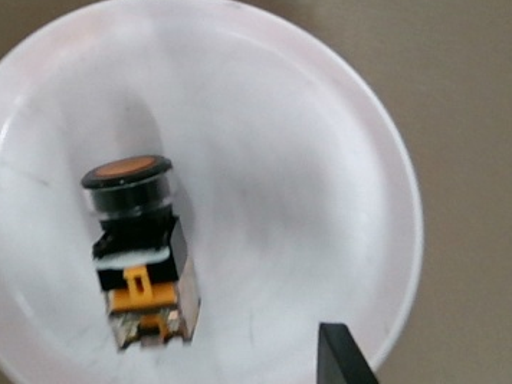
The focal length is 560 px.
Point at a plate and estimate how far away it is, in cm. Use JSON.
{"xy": [308, 160], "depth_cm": 21.5}
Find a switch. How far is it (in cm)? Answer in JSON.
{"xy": [143, 249], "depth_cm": 19.3}
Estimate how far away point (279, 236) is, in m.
0.223
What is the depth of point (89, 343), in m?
0.239
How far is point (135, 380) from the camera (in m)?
0.239
